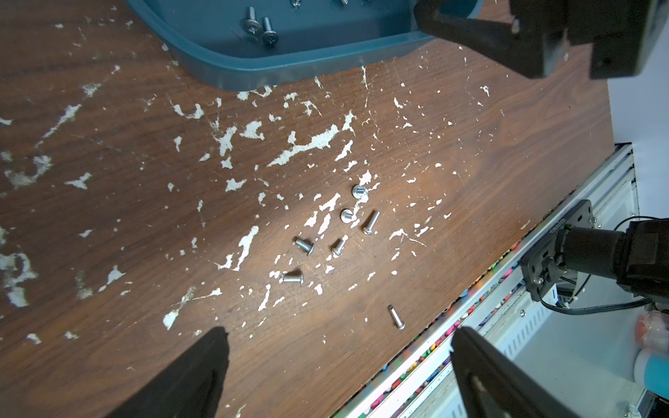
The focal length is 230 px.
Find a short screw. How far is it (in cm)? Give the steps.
Position in the image: (393, 312)
Endpoints: (388, 306), (403, 328)
Apparent span = √((403 - 388)² + (328 - 306)²) = 27 px
True span ≈ 2.6 cm
Distance from the camera = focal length × true span / apparent span = 230 × 2.6 / 27 = 22.1 cm
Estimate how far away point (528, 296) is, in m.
0.340
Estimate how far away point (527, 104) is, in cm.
32.4
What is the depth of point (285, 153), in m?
0.189
